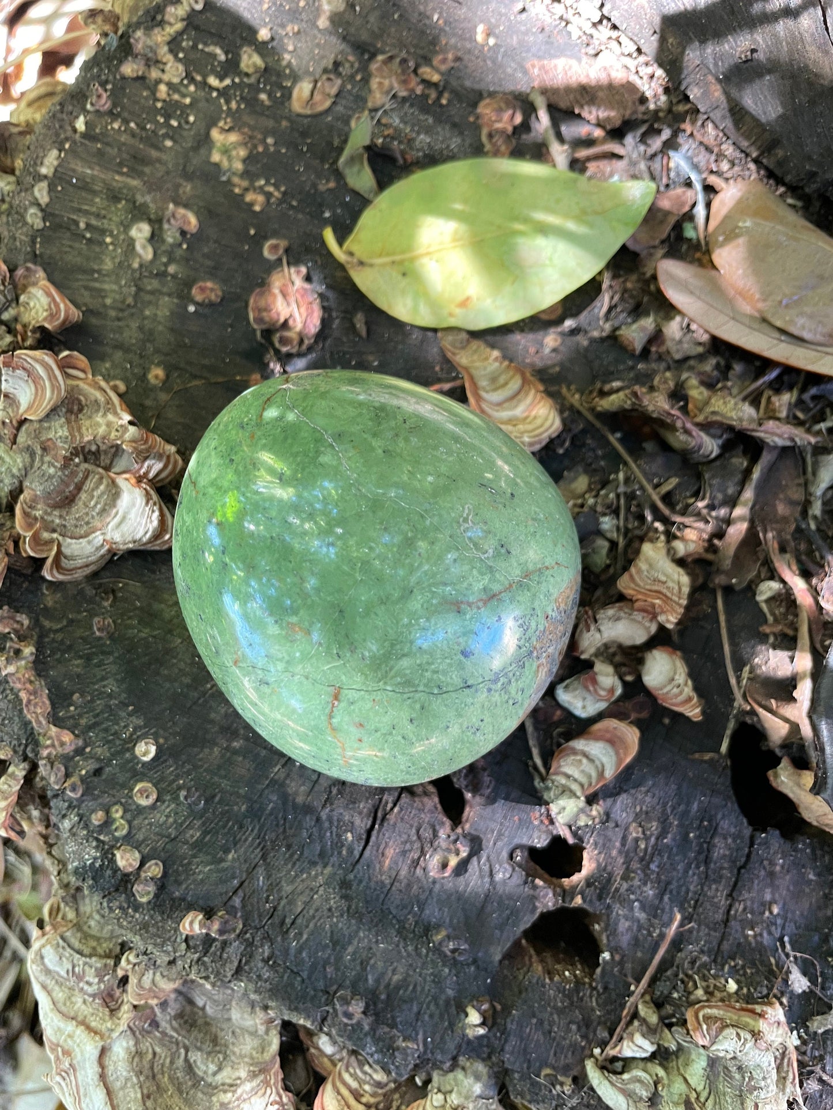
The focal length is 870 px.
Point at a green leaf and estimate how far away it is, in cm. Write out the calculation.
Pixel: (486, 240)
Edges: (345, 264), (647, 209)
Size in the image = √((647 - 345)² + (264 - 209)²) = 307 px
Real size ≈ 7.3 cm
Depth = focal length · real size / size in the image = 870 · 7.3 / 307 = 20.7 cm
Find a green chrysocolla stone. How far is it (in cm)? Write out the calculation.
Pixel: (373, 574)
Edges: (230, 404), (507, 734)
Size in the image = √((507 - 230)² + (734 - 404)²) = 431 px
Real size ≈ 8.0 cm
Depth = focal length · real size / size in the image = 870 · 8.0 / 431 = 16.1 cm
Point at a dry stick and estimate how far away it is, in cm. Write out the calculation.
Pixel: (642, 986)
Edges: (601, 1063), (679, 912)
Size in the image = √((679 - 601)² + (1063 - 912)²) = 170 px
Real size ≈ 3.8 cm
Depth = focal length · real size / size in the image = 870 · 3.8 / 170 = 19.4 cm
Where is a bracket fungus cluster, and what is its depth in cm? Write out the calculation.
Pixel: (629, 637)
Edges: (595, 715), (668, 544)
Size in the image = √((668 - 595)² + (715 - 544)²) = 186 px
Real size ≈ 4.2 cm
Depth = focal length · real size / size in the image = 870 · 4.2 / 186 = 19.6 cm
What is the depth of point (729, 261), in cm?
20.4
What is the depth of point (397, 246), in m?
0.207
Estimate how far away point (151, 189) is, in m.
0.210
